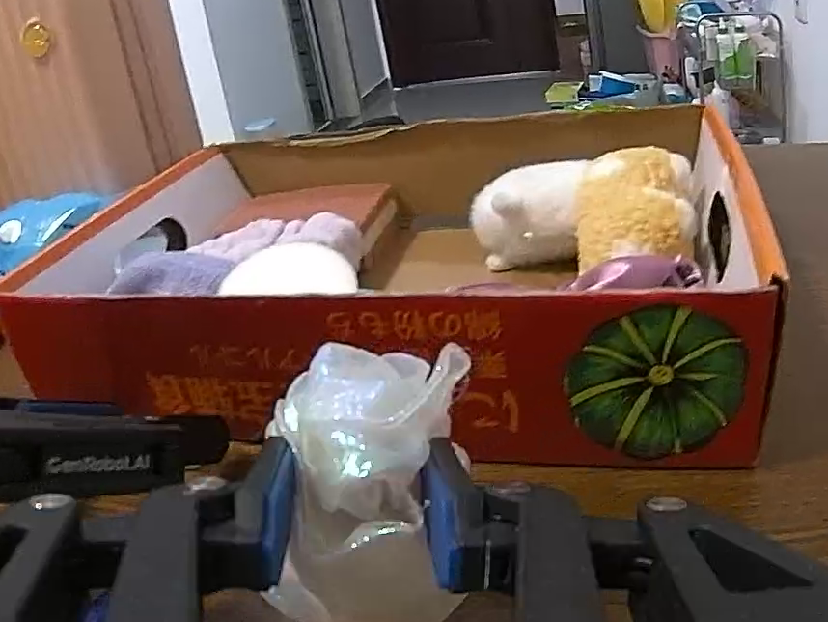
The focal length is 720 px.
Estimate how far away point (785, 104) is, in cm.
166.7
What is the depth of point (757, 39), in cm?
158.9
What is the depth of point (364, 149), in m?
0.451
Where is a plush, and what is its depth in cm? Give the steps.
Location: (524, 213)
Edge pixels: (525, 166), (542, 263)
Apparent size = √((542 − 525)² + (263 − 166)²) = 98 px
True size ≈ 5.1 cm
Distance from the camera = focal length × true size / apparent size = 720 × 5.1 / 98 = 37.5 cm
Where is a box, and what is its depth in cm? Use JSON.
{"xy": [657, 380], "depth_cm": 20.8}
